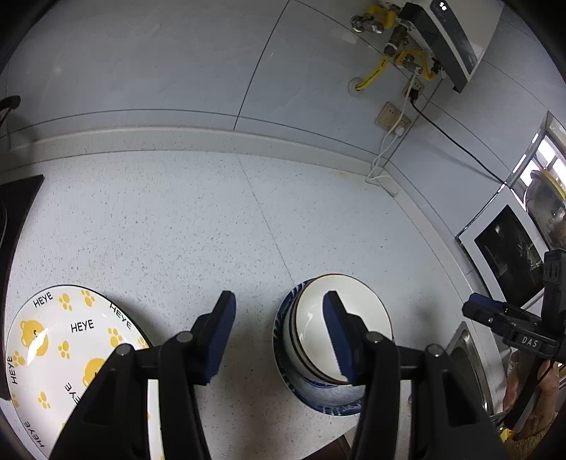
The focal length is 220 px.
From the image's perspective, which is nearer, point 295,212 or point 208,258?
point 208,258

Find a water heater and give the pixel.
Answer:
(449, 39)

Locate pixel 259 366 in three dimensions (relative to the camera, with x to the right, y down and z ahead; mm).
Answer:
(-22, 140, 208)

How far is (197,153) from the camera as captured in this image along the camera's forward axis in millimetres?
415

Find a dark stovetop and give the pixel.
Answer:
[18, 212]

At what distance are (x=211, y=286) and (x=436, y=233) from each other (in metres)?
0.681

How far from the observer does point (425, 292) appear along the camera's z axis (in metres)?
0.419

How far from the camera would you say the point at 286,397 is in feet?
0.630

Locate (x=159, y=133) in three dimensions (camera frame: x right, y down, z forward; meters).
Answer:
(-0.241, -0.210, 0.350)

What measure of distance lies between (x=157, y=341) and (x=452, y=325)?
0.614m

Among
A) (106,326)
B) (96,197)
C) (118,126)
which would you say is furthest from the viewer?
(118,126)

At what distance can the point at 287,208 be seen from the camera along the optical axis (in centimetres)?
40.8

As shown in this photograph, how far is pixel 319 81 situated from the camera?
0.400 m

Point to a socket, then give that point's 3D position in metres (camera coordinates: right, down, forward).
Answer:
[391,117], at (0.352, -0.383, 0.544)

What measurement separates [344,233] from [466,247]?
1.399 feet

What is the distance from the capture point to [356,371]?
6.6cm

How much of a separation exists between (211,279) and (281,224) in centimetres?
16.2

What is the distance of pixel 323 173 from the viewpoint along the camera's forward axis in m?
0.574

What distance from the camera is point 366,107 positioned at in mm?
498

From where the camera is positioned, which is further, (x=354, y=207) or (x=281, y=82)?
(x=354, y=207)

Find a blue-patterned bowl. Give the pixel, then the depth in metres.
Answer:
(318, 396), 0.187 metres

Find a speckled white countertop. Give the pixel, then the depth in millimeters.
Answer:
[177,219], 290 millimeters
